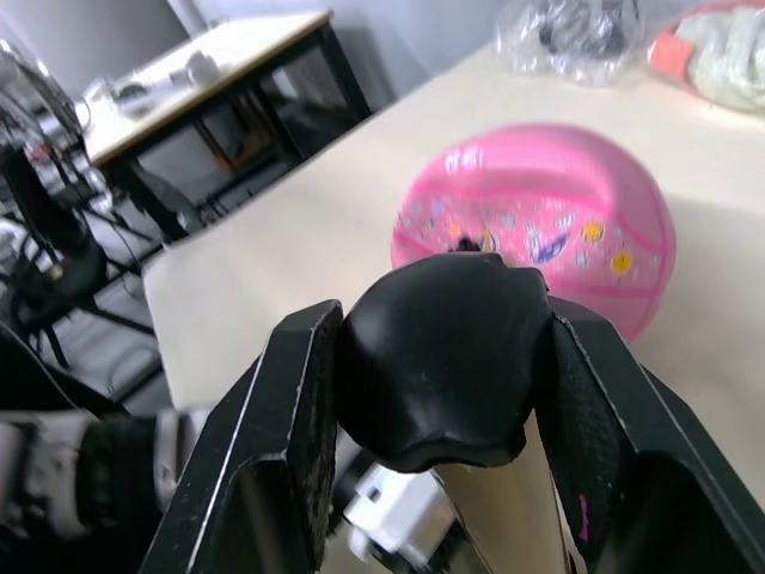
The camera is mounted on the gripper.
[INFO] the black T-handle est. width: 37 millimetres.
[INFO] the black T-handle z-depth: 76 millimetres.
